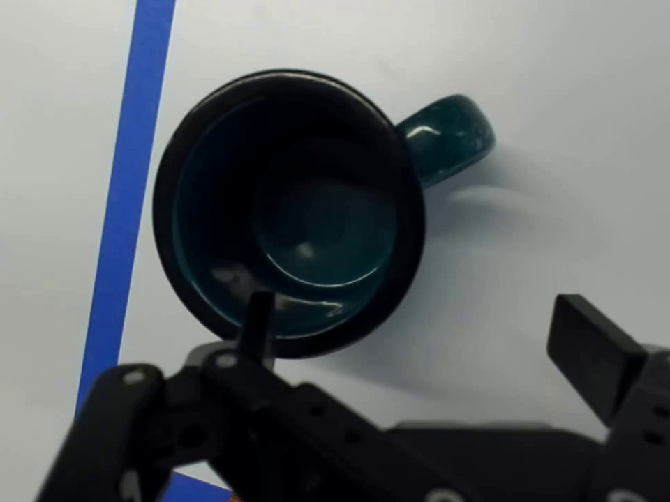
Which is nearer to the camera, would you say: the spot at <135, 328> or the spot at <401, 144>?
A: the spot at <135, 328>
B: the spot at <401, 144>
B
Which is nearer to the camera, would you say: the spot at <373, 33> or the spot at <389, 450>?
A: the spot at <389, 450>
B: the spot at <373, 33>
A
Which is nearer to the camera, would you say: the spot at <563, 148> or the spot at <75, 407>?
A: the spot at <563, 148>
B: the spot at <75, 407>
A
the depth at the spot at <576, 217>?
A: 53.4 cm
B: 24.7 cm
B
